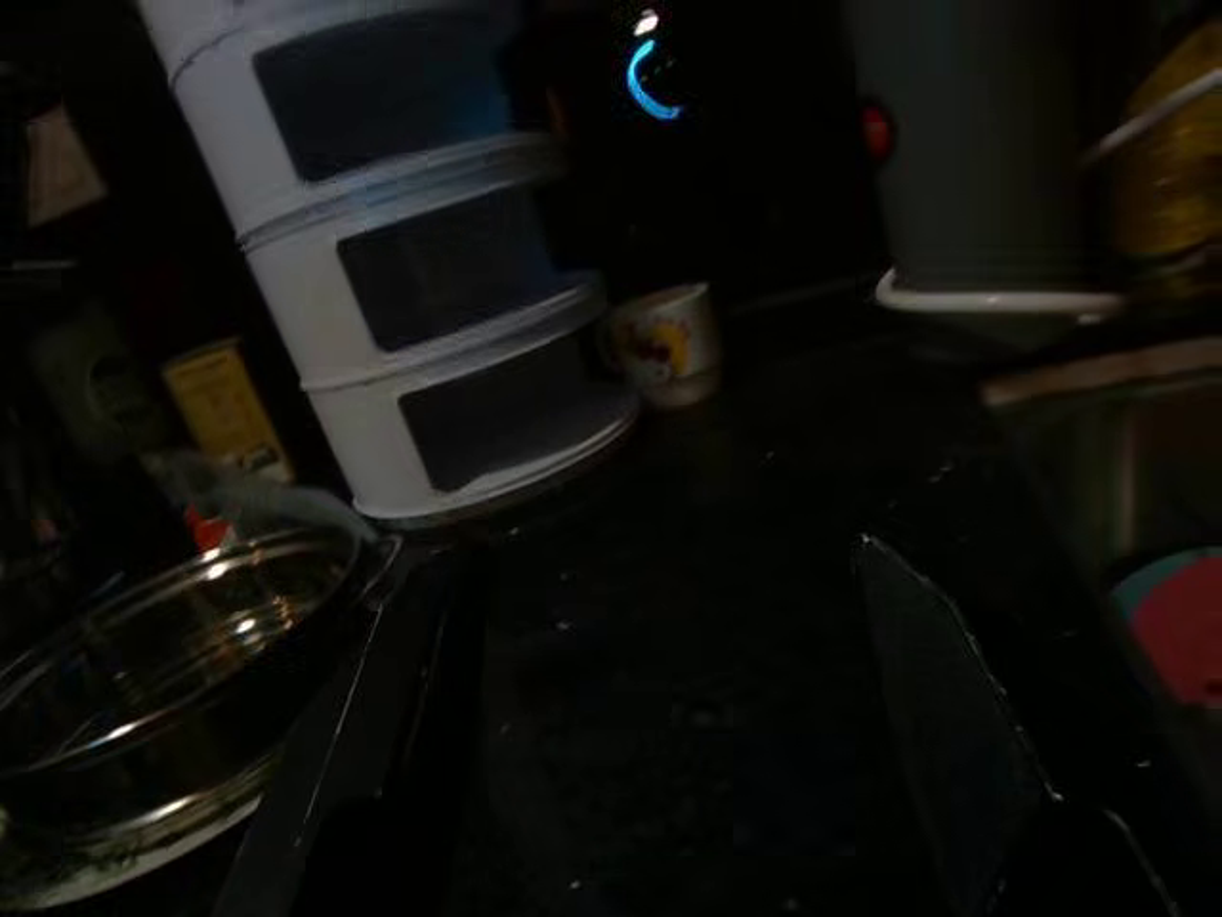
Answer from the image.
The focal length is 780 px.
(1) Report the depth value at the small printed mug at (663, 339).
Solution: Approximately 22.9 in.
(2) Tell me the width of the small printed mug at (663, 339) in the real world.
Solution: That'd be about 3.2 in.
